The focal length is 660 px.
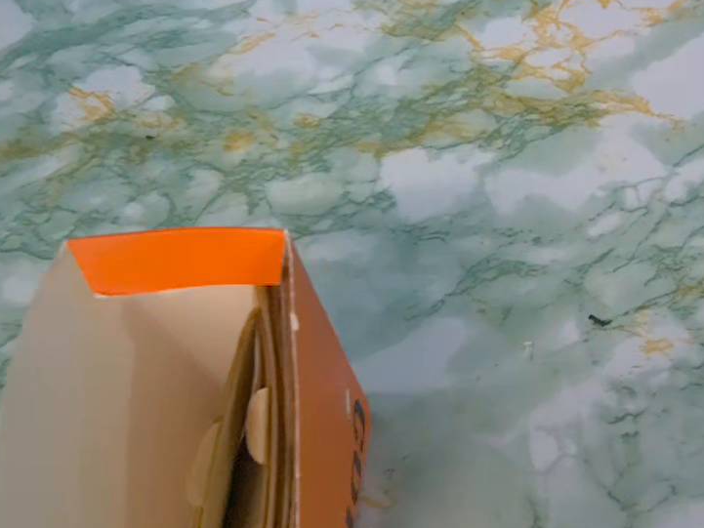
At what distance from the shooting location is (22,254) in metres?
0.363

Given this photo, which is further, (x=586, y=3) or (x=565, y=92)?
(x=586, y=3)

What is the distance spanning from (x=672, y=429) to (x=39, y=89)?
371 millimetres

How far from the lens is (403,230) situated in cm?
30.6

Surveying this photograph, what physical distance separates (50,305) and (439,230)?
0.531 feet

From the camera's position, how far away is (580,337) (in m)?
0.252

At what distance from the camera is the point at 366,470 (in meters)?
0.253

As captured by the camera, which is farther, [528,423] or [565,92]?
[565,92]

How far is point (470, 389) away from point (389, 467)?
41mm

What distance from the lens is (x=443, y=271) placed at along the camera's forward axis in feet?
0.944

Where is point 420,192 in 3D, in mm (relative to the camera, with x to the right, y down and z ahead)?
(35, -32, 314)

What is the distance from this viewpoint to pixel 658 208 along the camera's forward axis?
271 mm

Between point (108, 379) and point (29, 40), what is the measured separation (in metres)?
0.315

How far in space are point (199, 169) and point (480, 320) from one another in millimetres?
166

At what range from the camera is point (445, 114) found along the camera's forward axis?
336 mm

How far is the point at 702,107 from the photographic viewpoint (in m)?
0.291

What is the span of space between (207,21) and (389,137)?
5.69 inches

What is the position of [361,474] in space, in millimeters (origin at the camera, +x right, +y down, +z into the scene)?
(6, 72, 246)

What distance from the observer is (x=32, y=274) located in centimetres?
35.5

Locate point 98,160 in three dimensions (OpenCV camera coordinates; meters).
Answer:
(-0.117, -0.048, 0.383)

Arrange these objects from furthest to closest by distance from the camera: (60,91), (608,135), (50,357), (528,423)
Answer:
(60,91) → (608,135) → (528,423) → (50,357)

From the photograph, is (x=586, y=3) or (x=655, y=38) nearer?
(x=655, y=38)

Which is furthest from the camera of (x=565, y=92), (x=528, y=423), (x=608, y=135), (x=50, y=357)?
(x=565, y=92)
